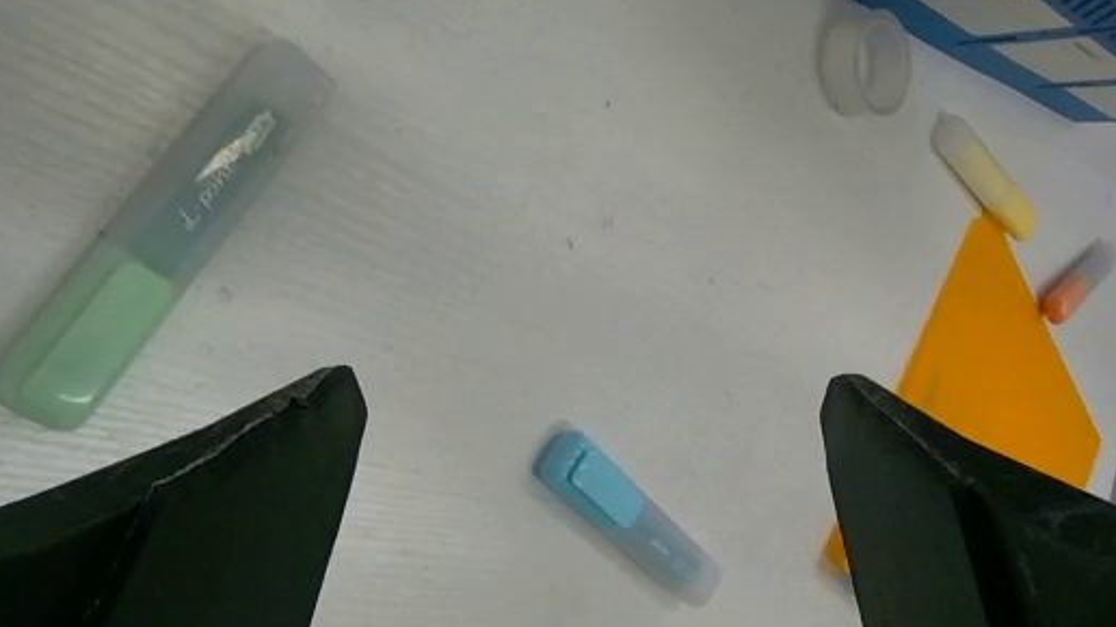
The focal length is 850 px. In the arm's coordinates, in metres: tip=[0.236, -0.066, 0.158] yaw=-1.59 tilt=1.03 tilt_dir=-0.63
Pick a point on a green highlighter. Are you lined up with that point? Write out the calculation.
Green highlighter: at (81, 340)
Spot straight below the gripper: (275, 315)
Offset right in the image ≈ -0.053 m
Offset up in the image ≈ 0.000 m
Image right, in the arm's axes = (cos(yaw), sin(yaw)) = (cos(-1.59), sin(-1.59)) = (-0.019, -1.000)
Image up, in the arm's axes = (-sin(yaw), cos(yaw)) = (1.000, -0.019)
Move = offset right × image right + offset up × image up = -0.053 × (-0.019, -1.000) + 0.000 × (1.000, -0.019) = (0.001, 0.053) m
New position = tip + move = (0.236, -0.066) + (0.001, 0.053) = (0.237, -0.013) m
Length of the move = √(0.001² + 0.053²) = 0.053 m
Lined up (within 0.02 m)? 0.053 ≥ 0.02, so no
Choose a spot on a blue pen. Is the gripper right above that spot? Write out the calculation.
Blue pen: at (576, 468)
Spot straight below the gripper: (275, 315)
Offset right in the image ≈ 0.103 m
Offset up in the image ≈ -0.065 m
Image right, in the arm's axes = (cos(yaw), sin(yaw)) = (cos(-1.59), sin(-1.59)) = (-0.019, -1.000)
Image up, in the arm's axes = (-sin(yaw), cos(yaw)) = (1.000, -0.019)
Move = offset right × image right + offset up × image up = 0.103 × (-0.019, -1.000) + (-0.065) × (1.000, -0.019) = (-0.067, -0.102) m
New position = tip + move = (0.236, -0.066) + (-0.067, -0.102) = (0.169, -0.168) m
Length of the move = √((-0.067)² + (-0.102)²) = 0.122 m
Lined up (within 0.02 m)? 0.122 ≥ 0.02, so no
